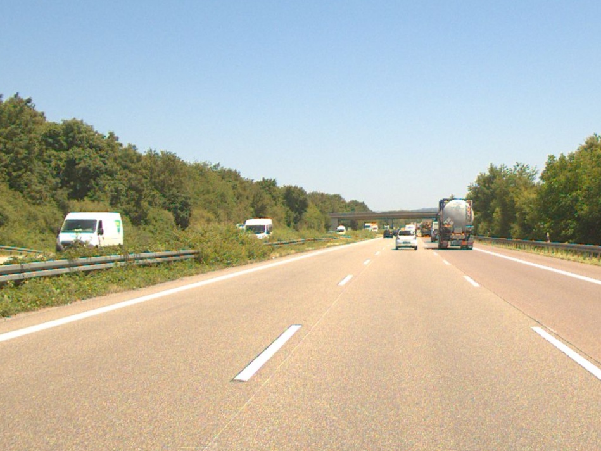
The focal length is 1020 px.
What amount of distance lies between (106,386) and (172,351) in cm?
278

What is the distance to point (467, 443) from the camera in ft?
23.6

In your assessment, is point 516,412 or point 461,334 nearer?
point 516,412

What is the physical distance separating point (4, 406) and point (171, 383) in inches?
68.7

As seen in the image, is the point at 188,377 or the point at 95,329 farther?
the point at 95,329

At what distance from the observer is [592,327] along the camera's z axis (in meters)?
15.8

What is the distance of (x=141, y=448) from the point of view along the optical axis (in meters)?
7.27

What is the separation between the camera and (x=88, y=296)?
76.4ft

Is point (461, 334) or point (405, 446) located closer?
point (405, 446)

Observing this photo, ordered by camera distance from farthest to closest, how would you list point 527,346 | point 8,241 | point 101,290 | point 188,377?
point 8,241 → point 101,290 → point 527,346 → point 188,377

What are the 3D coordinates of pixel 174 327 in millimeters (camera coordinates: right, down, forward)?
(-1903, 1494, 15976)

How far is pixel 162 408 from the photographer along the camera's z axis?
878 cm

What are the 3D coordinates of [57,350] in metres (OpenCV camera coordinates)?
(-3.01, 1.50, 13.26)

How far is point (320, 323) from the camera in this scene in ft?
54.4

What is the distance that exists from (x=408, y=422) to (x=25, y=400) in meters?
3.54

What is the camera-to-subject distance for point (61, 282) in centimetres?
2402

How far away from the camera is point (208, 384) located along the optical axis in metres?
10.2

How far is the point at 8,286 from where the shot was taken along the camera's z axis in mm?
21604

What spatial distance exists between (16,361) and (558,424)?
679 cm

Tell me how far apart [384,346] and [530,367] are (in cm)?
256

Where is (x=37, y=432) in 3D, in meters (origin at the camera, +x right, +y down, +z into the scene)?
(-1.94, 1.47, 7.90)

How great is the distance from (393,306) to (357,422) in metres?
12.0

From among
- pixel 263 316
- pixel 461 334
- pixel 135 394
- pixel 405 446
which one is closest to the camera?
pixel 405 446
